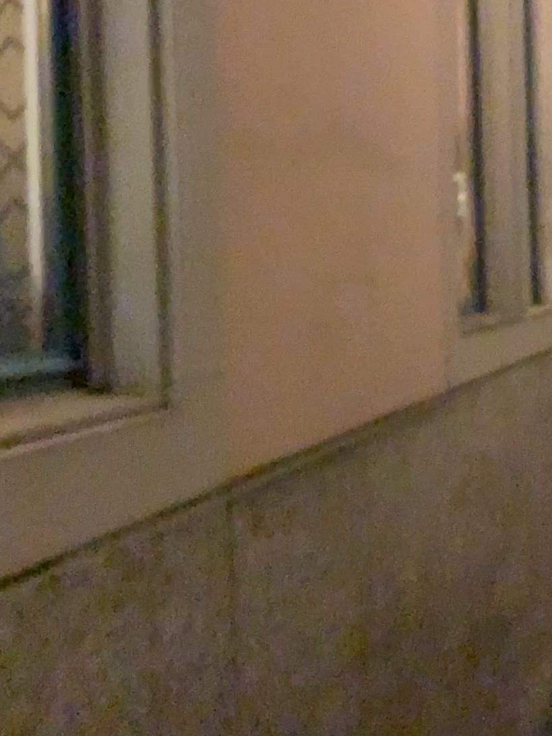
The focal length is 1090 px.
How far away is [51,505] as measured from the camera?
4.41ft

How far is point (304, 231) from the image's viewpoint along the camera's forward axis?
6.88 feet

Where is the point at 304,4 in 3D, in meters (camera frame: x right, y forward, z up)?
(0.05, 2.09, 0.72)

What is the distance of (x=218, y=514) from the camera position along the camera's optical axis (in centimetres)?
173

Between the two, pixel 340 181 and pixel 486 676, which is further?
pixel 486 676

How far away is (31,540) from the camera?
1302 mm

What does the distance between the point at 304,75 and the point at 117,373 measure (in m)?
0.80

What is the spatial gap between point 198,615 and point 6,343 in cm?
49

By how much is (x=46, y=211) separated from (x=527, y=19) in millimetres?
3068

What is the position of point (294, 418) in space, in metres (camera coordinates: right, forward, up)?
(0.03, 2.04, -0.09)

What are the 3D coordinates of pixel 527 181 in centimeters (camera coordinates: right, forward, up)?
(97, 414, 72)

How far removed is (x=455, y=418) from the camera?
300 cm

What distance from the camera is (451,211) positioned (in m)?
3.12

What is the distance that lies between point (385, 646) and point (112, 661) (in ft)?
3.56

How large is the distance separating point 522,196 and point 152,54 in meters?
2.71

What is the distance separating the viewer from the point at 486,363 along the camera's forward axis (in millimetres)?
3385

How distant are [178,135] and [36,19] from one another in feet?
0.90

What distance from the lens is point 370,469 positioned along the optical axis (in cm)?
237

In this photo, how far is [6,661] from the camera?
4.10ft
